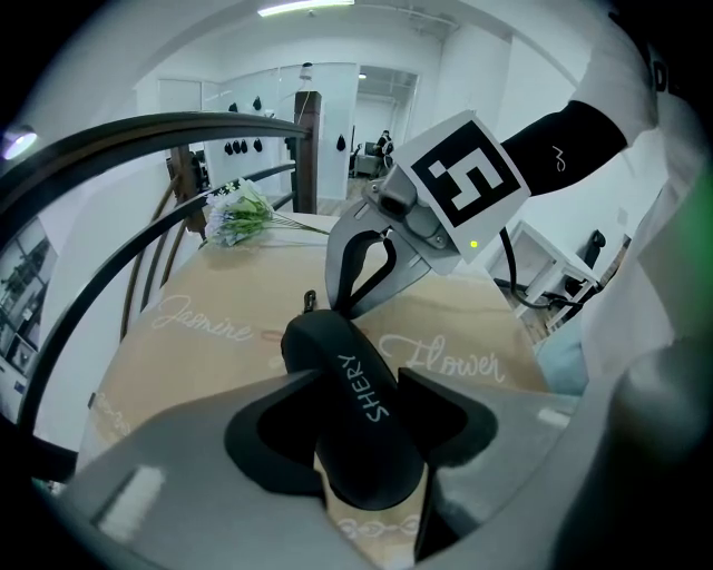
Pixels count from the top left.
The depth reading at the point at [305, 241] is 303 mm.
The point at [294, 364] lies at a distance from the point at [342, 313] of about 71 mm.
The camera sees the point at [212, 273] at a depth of 214 mm.
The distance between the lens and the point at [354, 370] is 99 mm.
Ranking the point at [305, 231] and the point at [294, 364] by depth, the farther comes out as the point at [305, 231].
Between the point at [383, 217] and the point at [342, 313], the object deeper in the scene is the point at [342, 313].
